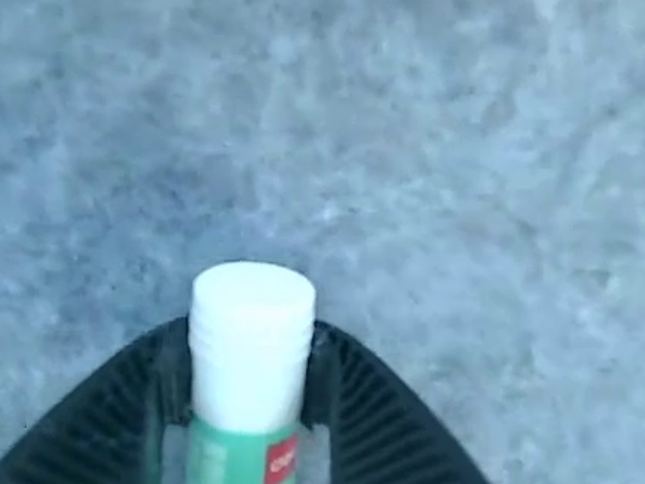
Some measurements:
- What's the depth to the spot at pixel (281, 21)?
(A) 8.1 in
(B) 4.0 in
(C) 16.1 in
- (B) 4.0 in
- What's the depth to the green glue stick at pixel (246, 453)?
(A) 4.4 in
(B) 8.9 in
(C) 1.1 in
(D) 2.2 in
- (A) 4.4 in
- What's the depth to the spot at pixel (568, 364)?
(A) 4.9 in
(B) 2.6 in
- (A) 4.9 in
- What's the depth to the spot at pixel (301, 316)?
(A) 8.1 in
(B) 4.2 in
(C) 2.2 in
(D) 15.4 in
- (B) 4.2 in
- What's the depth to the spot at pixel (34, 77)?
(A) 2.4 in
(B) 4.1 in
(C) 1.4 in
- (B) 4.1 in
